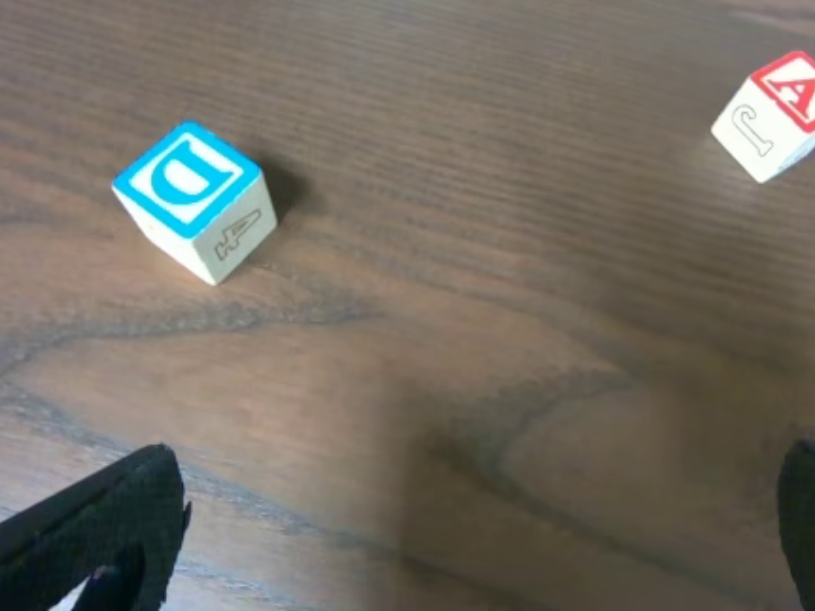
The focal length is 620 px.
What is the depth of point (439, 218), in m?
0.206
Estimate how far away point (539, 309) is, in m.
0.196
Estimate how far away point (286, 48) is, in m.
0.230
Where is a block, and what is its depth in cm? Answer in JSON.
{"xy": [193, 193], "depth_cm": 16.6}
